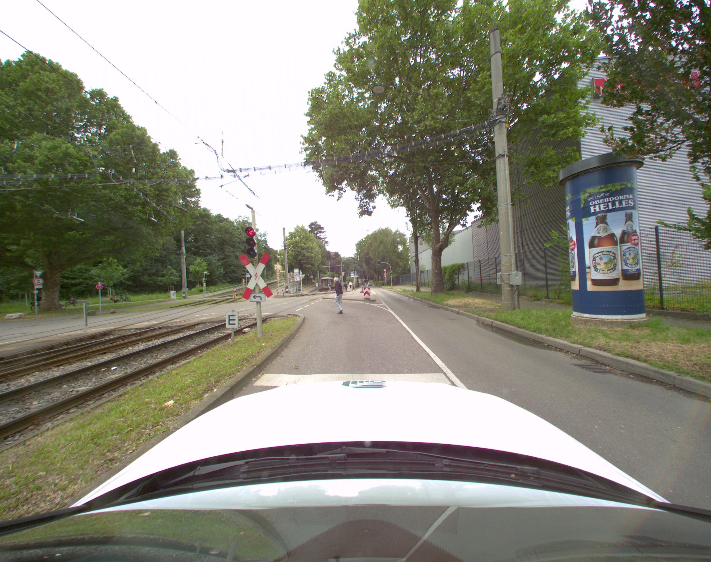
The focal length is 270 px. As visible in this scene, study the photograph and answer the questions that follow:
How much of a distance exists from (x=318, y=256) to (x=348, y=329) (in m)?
63.6

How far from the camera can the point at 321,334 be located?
7.73 meters

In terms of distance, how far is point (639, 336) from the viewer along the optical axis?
5.46 meters

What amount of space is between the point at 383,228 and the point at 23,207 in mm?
65057

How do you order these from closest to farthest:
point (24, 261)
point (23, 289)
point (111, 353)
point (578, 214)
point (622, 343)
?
1. point (622, 343)
2. point (578, 214)
3. point (111, 353)
4. point (24, 261)
5. point (23, 289)

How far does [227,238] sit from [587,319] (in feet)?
233

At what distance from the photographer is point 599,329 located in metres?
6.23

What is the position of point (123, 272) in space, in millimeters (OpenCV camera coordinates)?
(-36003, -971, 40366)

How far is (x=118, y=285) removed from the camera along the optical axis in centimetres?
4760

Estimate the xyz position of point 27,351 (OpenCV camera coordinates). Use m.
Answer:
(-10.14, 2.15, 8.09)

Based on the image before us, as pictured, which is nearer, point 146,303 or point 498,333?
point 498,333

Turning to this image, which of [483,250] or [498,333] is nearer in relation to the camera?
[498,333]

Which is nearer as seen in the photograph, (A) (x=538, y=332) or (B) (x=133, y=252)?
(A) (x=538, y=332)

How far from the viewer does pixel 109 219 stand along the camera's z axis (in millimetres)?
25742

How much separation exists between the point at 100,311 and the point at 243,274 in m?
52.5

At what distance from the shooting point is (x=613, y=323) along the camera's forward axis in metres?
6.36

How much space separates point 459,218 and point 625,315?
1112cm

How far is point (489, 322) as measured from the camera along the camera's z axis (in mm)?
9389

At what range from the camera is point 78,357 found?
7077mm

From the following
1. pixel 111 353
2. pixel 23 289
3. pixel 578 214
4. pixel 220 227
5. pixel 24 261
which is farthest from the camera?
pixel 220 227

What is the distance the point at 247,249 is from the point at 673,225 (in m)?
81.1

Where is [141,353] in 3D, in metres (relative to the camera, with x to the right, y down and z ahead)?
(-5.85, 1.95, 7.12)

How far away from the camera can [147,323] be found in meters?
13.4
